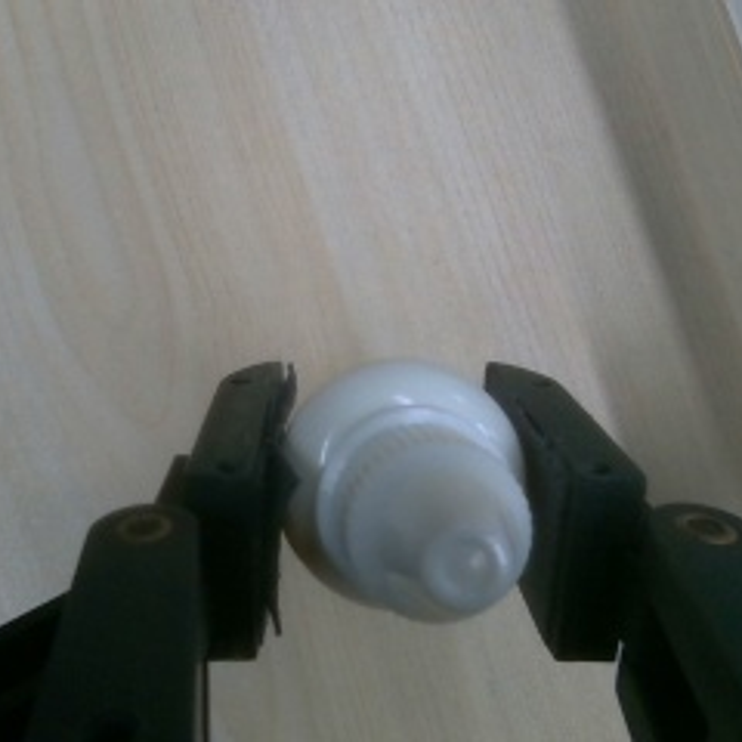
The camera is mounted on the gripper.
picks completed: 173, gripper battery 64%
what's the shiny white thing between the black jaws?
It's a white bottle with a cap on.
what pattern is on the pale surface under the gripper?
wood grain
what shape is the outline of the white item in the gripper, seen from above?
roughly round
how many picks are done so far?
173 picks
What's the camera's distance to the small white ribbed-cap bottle at (403, 483)?
Depth: 0.074 metres.
What's the actual width across the small white ribbed-cap bottle at (403, 483)?
Something like 0.027 metres.
